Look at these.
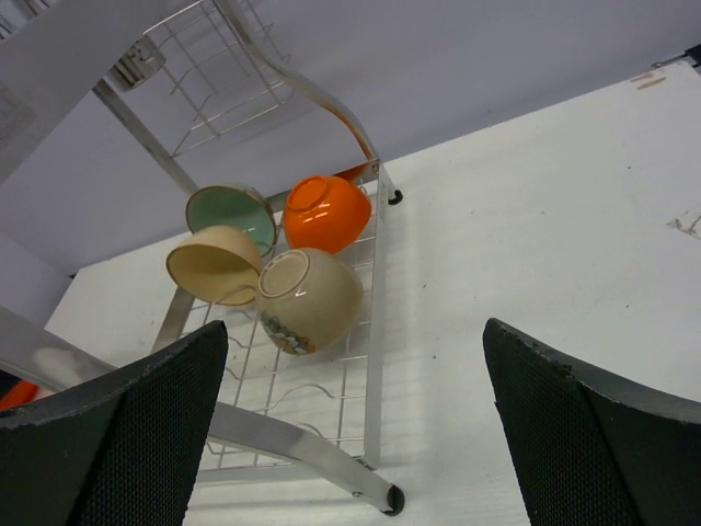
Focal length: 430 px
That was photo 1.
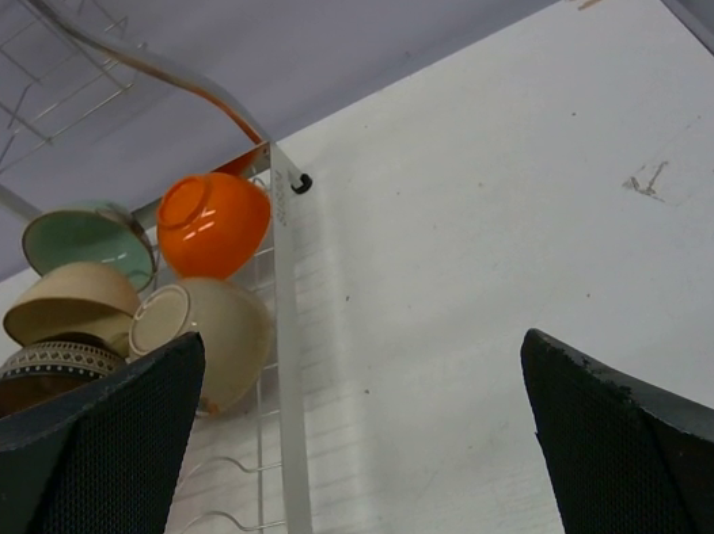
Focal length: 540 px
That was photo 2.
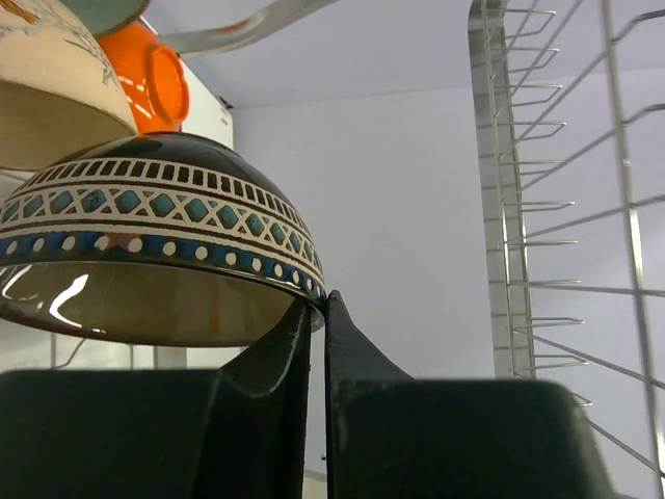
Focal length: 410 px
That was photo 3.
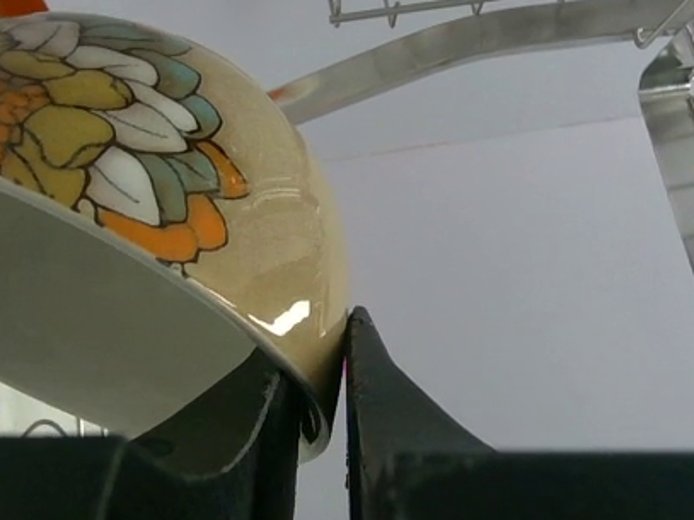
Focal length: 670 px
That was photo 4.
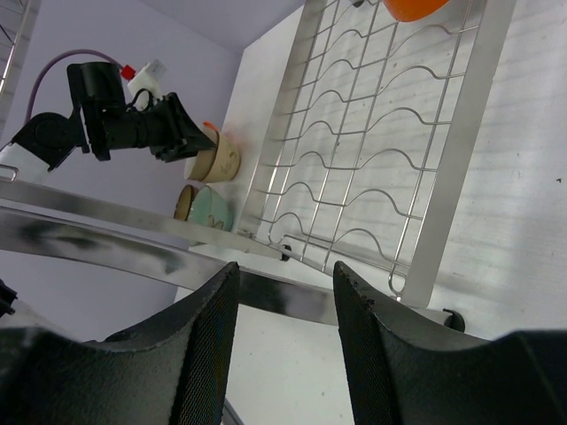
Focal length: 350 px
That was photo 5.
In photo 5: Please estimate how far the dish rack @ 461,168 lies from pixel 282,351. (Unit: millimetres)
317 millimetres
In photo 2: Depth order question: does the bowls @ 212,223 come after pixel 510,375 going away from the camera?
yes
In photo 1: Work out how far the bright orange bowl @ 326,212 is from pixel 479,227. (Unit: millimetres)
176 millimetres
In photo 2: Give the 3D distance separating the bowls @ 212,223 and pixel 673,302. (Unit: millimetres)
360 millimetres
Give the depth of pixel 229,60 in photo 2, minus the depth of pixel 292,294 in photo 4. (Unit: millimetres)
462 millimetres
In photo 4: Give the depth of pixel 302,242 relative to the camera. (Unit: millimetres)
121 millimetres
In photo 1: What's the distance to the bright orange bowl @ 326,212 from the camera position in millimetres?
488 millimetres
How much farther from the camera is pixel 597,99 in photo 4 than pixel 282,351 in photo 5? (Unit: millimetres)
287 millimetres
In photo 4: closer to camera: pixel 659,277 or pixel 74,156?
pixel 74,156
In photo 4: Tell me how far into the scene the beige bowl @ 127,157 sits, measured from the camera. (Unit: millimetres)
100 millimetres
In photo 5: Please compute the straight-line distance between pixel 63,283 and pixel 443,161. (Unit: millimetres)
828 millimetres
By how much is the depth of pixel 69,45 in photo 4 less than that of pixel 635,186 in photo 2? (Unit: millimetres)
287 millimetres
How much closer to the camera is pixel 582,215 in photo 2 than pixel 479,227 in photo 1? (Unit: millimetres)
91 millimetres
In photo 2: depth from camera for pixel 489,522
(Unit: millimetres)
329 millimetres
